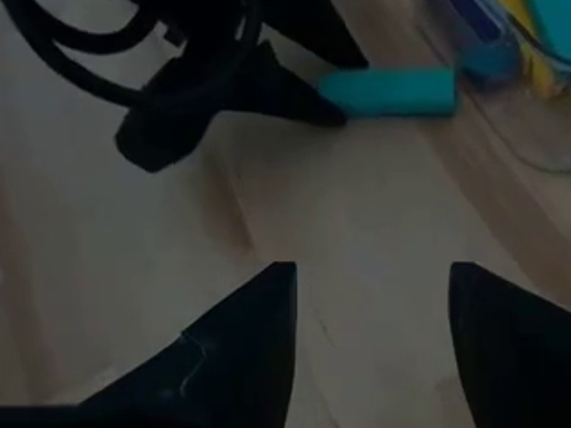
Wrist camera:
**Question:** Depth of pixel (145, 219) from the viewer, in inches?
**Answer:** approximately 13.4in

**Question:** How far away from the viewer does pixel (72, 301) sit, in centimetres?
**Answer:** approximately 33.0cm

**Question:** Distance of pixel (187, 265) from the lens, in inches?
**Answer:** approximately 12.7in

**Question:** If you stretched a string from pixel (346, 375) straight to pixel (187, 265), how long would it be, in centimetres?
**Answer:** approximately 10.5cm

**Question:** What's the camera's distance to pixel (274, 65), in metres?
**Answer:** approximately 0.289m

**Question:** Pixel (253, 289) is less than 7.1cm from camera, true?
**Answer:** no

